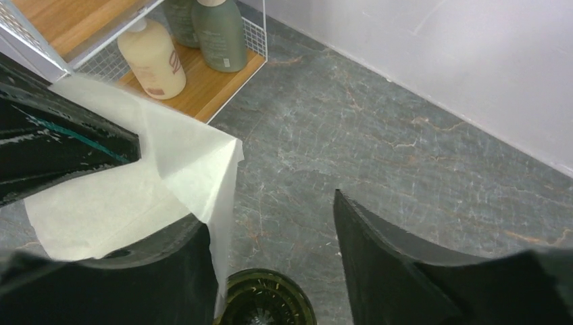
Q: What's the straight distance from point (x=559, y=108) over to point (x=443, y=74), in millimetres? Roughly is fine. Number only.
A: 175
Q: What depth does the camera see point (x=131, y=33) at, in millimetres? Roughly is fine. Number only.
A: 415
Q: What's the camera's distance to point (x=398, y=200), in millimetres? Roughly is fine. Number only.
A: 484
